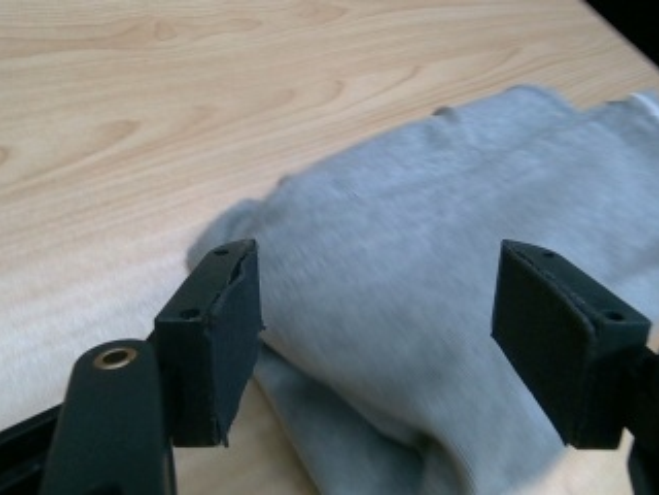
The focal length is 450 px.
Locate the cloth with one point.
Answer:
(474, 238)

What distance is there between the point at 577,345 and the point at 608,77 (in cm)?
38.9

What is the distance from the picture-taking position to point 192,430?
0.071 metres

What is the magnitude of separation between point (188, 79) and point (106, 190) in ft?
0.257

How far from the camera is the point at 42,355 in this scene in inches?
5.62

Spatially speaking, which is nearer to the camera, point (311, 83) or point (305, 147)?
point (305, 147)

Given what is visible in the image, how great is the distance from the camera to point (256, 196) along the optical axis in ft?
0.655

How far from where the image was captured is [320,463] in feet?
0.479

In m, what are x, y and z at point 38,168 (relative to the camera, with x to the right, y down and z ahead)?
(-0.114, -0.031, 0.175)

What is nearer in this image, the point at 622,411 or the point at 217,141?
the point at 622,411

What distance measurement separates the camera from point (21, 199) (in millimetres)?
167

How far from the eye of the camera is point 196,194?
19.1cm

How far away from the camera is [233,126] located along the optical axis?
21.7 cm

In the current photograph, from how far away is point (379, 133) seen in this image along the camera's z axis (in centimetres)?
24.6

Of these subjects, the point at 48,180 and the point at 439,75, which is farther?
the point at 439,75

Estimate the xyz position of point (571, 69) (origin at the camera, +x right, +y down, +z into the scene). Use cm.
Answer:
(19.5, -14.4, 35.6)

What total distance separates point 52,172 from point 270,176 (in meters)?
0.088

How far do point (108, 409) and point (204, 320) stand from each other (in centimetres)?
1.8
